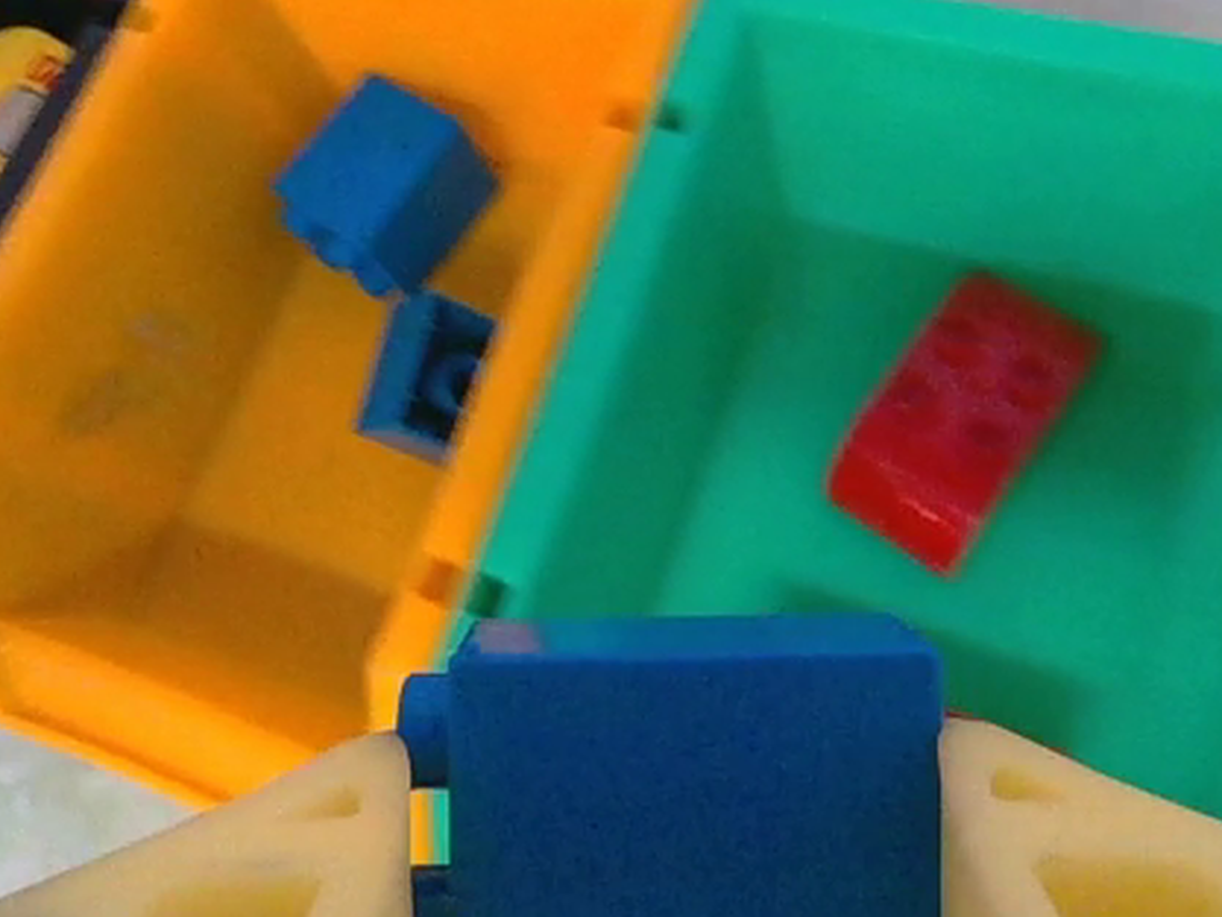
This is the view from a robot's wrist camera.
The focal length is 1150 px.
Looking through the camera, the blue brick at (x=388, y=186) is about 10 in away.
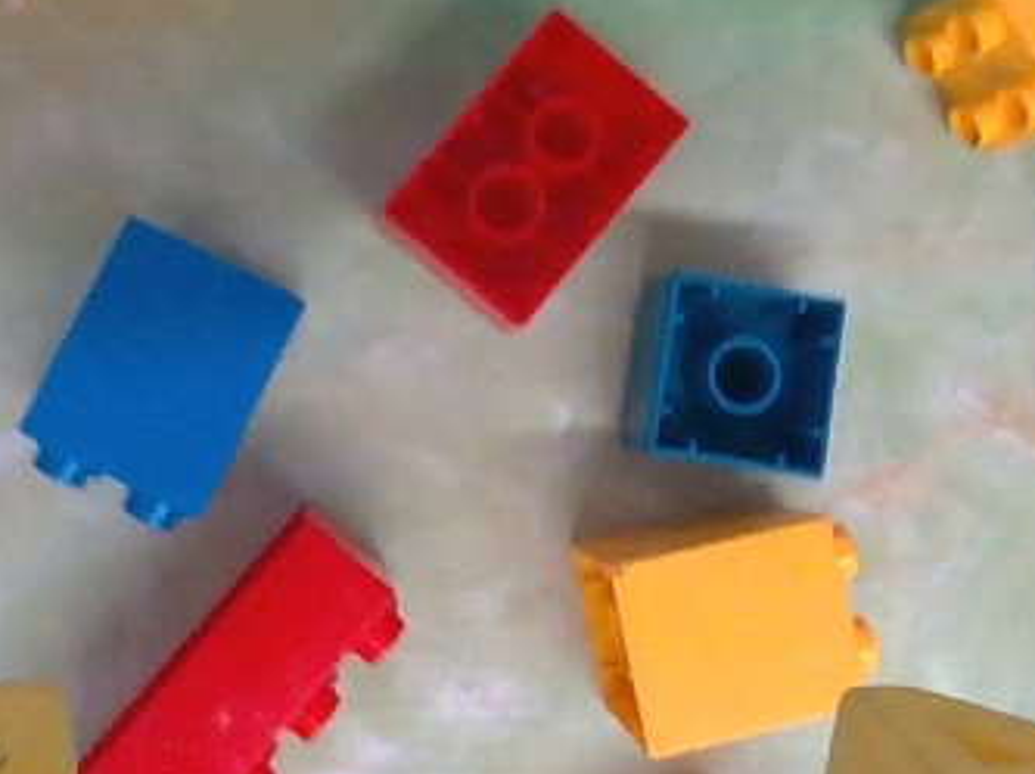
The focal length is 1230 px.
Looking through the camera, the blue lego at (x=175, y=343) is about 8 in away.
